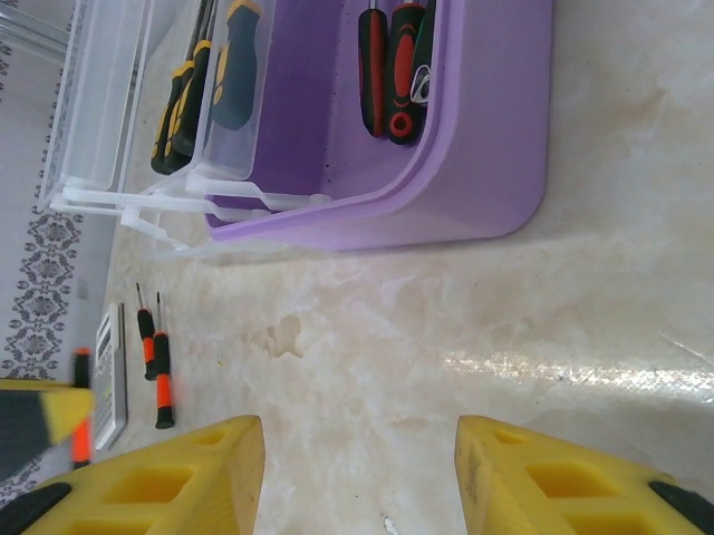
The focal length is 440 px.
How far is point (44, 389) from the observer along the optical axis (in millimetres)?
281

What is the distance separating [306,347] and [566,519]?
8.41 inches

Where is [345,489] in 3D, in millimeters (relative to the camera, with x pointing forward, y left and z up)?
(219, 6, -109)

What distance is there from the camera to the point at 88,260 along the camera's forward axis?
0.72m

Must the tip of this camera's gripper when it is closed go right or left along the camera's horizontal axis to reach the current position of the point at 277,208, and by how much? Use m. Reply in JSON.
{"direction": "left", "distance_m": 0.032}

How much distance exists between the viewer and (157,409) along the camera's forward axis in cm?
39.0

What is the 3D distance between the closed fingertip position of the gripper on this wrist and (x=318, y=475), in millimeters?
162

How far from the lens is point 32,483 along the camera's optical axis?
65.4 cm

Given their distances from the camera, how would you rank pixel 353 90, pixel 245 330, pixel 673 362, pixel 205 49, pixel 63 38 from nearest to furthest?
1. pixel 673 362
2. pixel 205 49
3. pixel 353 90
4. pixel 245 330
5. pixel 63 38

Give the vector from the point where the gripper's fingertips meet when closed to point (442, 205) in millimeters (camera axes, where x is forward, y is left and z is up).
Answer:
(38, -25, 55)

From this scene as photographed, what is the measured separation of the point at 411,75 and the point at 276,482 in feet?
0.78

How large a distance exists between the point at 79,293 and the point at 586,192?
2.547ft

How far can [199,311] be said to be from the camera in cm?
38.7

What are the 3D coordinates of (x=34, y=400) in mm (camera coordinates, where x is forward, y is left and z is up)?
(266, 198, -79)

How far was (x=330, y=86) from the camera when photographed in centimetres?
27.3

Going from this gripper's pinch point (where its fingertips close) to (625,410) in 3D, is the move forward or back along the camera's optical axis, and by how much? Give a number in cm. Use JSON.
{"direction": "forward", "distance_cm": 4.0}

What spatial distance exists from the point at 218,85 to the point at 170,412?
310 mm

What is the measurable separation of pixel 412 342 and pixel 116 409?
0.43 m

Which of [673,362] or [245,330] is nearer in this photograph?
[673,362]

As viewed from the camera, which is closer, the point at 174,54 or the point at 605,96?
the point at 605,96

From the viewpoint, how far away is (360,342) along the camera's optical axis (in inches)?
8.94

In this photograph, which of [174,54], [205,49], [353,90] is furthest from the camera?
[174,54]

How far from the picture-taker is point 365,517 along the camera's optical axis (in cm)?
20.6

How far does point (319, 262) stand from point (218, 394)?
149 mm

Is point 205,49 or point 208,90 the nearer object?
point 208,90

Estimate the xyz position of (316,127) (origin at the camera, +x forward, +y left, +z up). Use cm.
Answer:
(26.5, 2.5, 8.8)

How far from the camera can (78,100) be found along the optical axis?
0.22m
